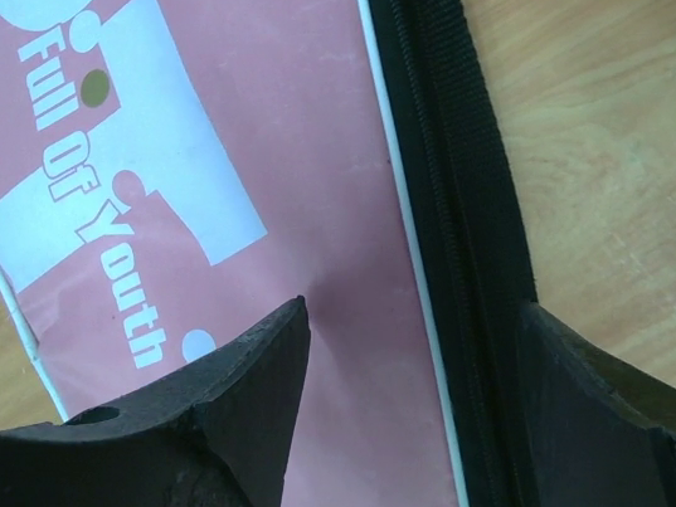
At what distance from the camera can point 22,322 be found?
0.203 meters

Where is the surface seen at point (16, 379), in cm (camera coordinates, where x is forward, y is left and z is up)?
(22.7, 12.1, -4.8)

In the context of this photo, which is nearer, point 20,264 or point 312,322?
point 312,322

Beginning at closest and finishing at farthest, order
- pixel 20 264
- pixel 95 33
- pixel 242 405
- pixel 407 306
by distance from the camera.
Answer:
pixel 242 405
pixel 407 306
pixel 95 33
pixel 20 264

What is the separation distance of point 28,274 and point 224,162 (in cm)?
8.6

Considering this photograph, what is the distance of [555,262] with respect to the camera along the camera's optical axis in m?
0.167

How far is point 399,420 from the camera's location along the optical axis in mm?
157

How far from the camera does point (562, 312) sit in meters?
0.167

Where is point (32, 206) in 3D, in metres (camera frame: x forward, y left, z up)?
(0.191, 0.098, 0.015)

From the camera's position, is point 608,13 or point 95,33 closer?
point 608,13

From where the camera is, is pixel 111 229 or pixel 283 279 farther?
pixel 111 229

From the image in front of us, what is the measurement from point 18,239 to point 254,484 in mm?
139

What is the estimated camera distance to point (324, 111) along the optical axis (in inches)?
6.02

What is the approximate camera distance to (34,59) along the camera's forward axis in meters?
0.188

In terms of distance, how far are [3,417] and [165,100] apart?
0.148 metres

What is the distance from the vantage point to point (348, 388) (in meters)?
0.160

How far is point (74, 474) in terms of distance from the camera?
5.2 cm

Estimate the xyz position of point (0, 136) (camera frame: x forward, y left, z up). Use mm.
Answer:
(195, 109, 39)

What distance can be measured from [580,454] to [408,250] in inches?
2.95

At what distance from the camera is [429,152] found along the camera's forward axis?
0.504 ft

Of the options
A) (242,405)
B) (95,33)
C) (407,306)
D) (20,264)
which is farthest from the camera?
(20,264)

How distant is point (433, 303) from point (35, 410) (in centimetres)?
16.7

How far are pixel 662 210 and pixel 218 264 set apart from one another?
0.137 m
